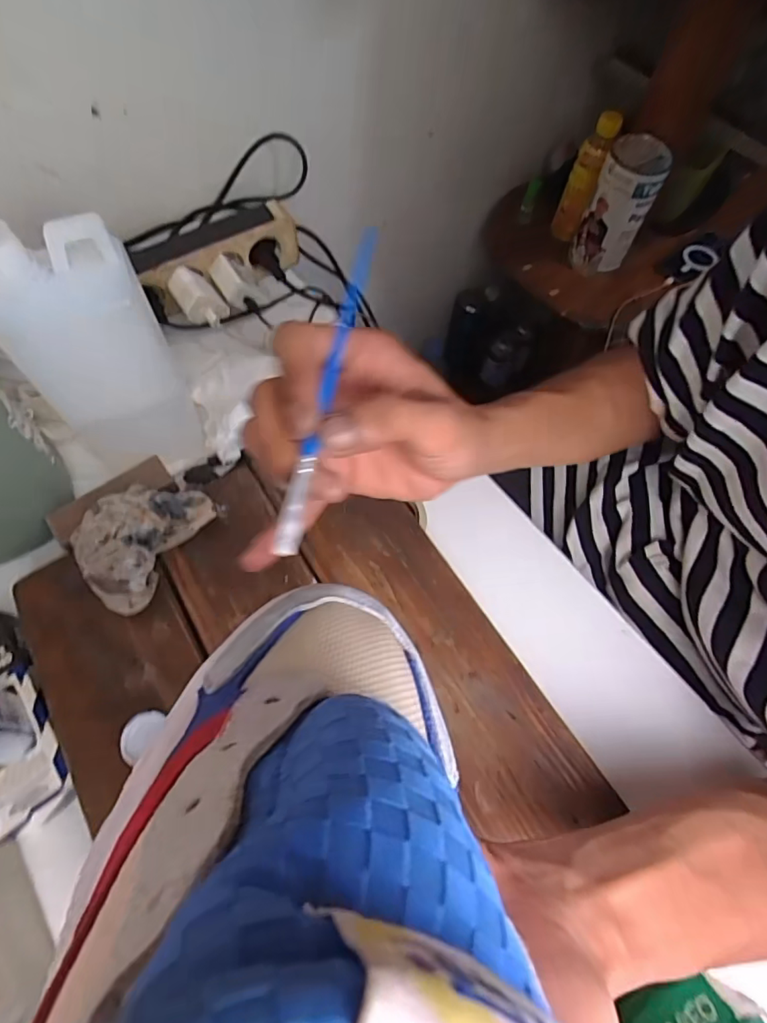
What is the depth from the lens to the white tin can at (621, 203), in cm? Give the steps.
Edge pixels: (652, 135), (584, 272)
True span parallel to the image plane ≈ 22.9 cm
Span in the image = √((652 − 584)² + (272 − 135)²) = 153 px
Focal length ≈ 520 px
Depth = focal length × true span ÷ span in the image = 520 × 22.9 ÷ 153 = 77.8 cm
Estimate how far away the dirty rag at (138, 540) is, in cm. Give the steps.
Edge pixels: (199, 490), (107, 609)
True span parallel to the image plane ≈ 10.8 cm
Span in the image = √((199 − 107)² + (609 − 490)²) = 150 px
Depth = focal length × true span ÷ span in the image = 520 × 10.8 ÷ 150 = 37.4 cm
